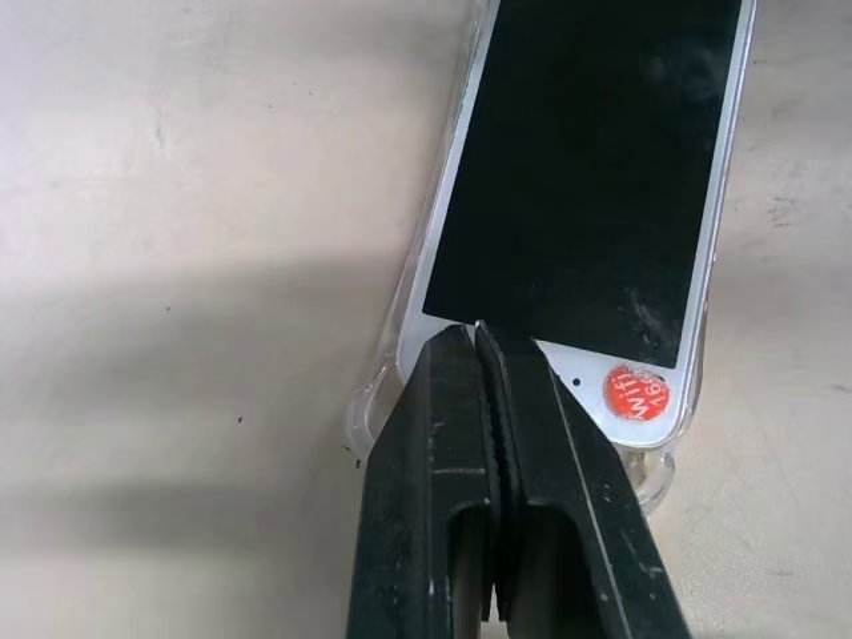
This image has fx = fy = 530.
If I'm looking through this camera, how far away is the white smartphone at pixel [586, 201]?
Roughly 10.3 cm from the viewpoint.
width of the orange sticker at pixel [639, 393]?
roughly 1.1 cm
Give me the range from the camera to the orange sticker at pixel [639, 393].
Close to 9.5 cm.
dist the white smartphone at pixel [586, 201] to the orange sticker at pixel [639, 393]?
Roughly 3.8 cm.
